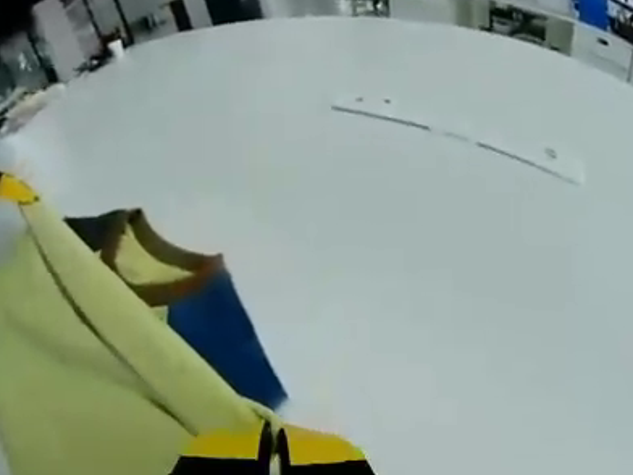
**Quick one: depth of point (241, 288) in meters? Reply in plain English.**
The camera is 0.222 m from point (241, 288).

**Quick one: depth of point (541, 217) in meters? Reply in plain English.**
The camera is 0.233 m from point (541, 217).

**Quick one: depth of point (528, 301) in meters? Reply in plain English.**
The camera is 0.185 m from point (528, 301).

